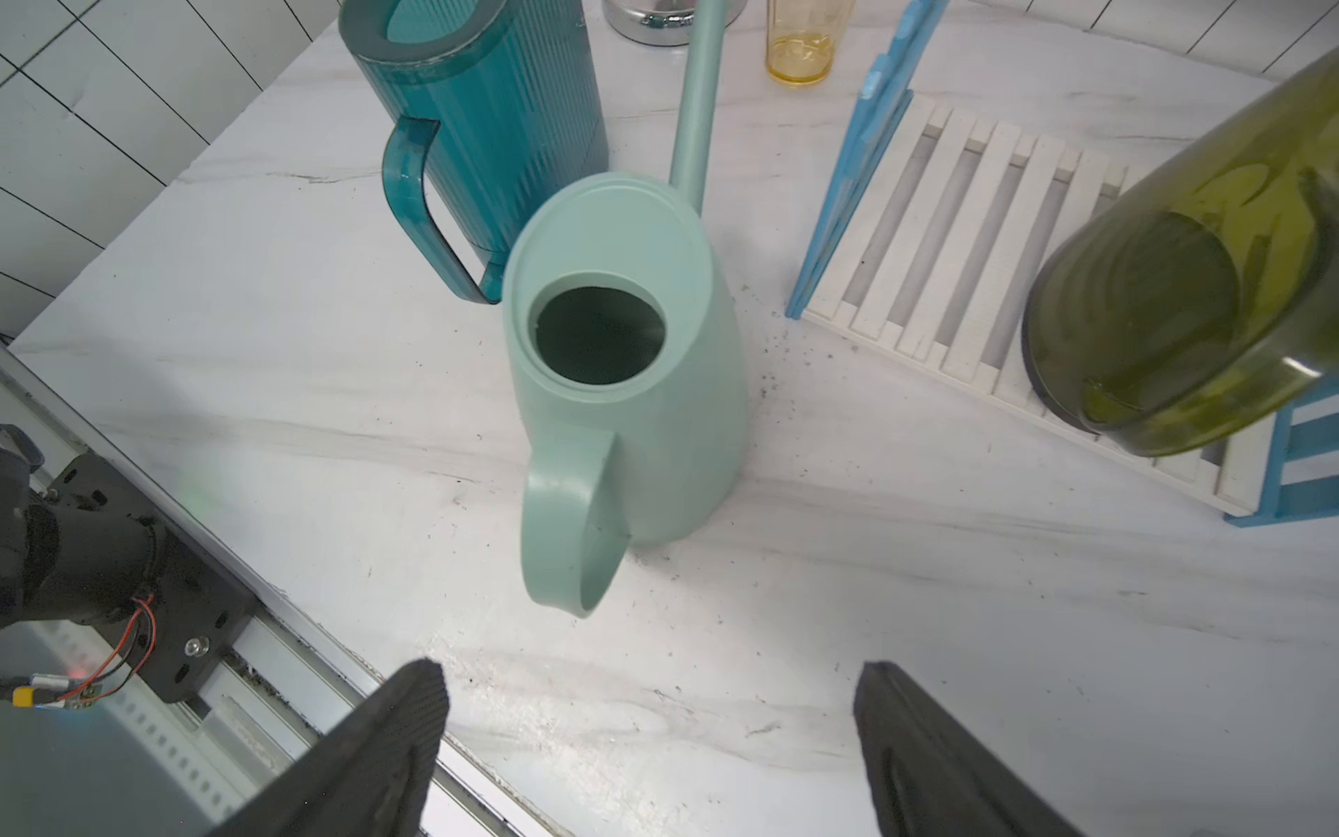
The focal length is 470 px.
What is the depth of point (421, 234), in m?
0.243
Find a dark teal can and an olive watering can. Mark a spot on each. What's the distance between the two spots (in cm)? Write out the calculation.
Dark teal can: at (481, 71), depth ≈ 22.4 cm
Olive watering can: at (583, 266), depth ≈ 17.9 cm
Offset across the image ≈ 11.5 cm
Depth offset = 22.4 - 17.9 = 4.5 cm
Total distance = sqrt(offset across the image^2 + depth offset^2) = sqrt(11.5^2 + 4.5^2) = 12.3 cm
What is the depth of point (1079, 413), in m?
0.276
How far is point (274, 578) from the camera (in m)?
0.324
